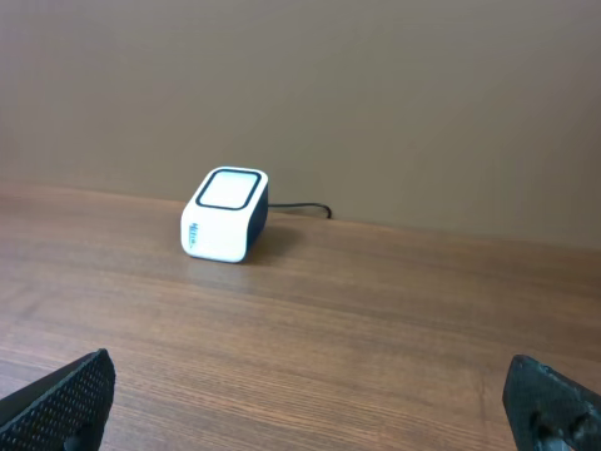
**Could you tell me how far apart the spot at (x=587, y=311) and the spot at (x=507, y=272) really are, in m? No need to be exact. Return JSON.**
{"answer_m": 0.09}

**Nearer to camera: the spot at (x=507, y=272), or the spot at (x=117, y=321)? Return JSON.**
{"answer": "spot at (x=117, y=321)"}

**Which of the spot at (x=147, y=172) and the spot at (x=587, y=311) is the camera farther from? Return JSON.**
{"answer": "spot at (x=147, y=172)"}

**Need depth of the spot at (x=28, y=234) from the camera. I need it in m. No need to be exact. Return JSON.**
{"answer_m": 0.58}

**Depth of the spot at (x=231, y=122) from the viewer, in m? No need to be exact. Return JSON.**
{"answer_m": 0.62}

